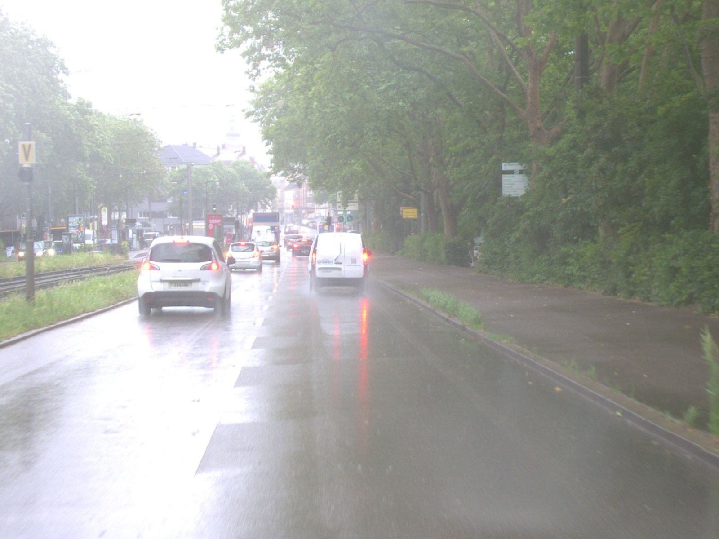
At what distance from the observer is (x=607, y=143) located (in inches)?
1383

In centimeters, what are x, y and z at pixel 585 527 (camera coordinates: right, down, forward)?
(123, 139, 839)

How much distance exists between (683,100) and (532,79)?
67.9ft

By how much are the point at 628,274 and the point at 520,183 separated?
1839 cm

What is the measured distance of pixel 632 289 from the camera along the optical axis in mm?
34494

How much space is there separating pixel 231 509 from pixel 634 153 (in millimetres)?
26457

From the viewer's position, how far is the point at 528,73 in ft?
166

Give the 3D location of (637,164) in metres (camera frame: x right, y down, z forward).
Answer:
(6.54, -2.46, 36.26)

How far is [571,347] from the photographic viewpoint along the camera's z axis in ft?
67.7

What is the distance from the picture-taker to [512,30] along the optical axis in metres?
49.7

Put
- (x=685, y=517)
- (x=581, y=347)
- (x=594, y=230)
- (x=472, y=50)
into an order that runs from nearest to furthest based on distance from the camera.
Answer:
(x=685, y=517) → (x=581, y=347) → (x=594, y=230) → (x=472, y=50)

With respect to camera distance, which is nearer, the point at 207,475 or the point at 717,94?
the point at 207,475

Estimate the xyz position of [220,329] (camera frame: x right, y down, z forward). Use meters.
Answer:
(-2.80, 1.19, 31.06)

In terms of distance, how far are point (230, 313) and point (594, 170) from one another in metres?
12.7

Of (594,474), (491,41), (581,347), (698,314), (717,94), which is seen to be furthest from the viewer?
(491,41)

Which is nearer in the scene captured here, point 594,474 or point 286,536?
point 286,536

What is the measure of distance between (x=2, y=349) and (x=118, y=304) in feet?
43.0

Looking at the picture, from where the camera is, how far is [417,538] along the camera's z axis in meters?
7.98

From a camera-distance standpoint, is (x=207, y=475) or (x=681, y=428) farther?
(x=681, y=428)

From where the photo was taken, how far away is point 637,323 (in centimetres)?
2495

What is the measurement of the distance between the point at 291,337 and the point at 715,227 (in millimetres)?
9666

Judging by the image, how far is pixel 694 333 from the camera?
22.0m

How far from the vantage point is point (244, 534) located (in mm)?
8026
